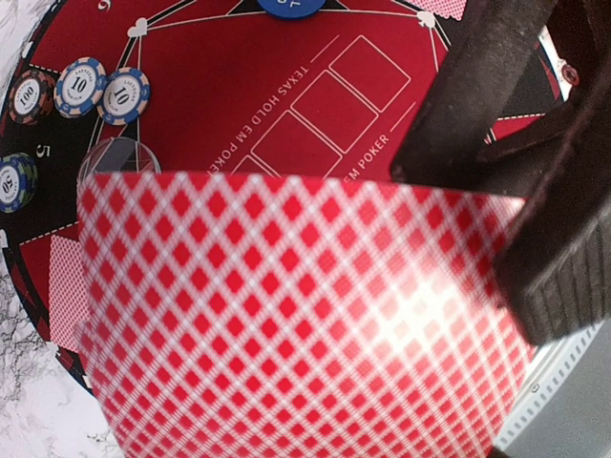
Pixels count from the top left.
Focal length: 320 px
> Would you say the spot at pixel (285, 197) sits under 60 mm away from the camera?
yep
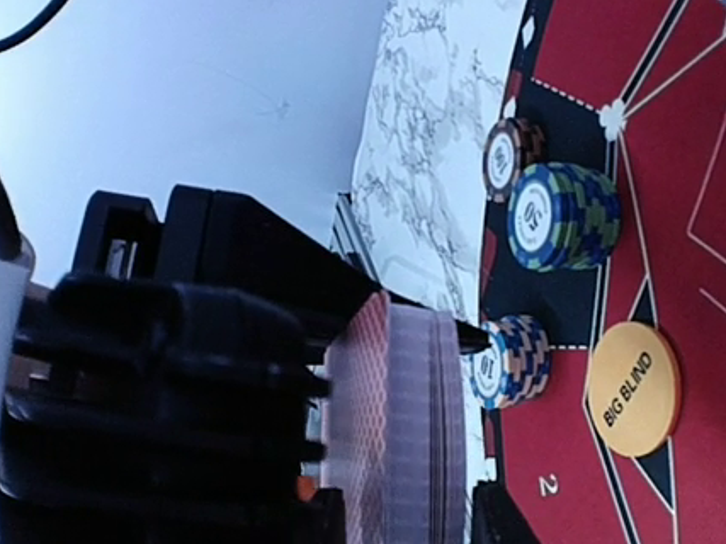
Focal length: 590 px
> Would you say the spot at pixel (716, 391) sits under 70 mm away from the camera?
nope
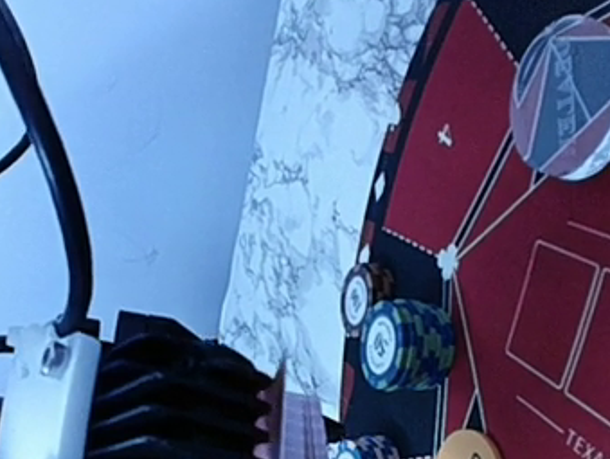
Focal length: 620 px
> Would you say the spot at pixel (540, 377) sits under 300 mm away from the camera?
yep
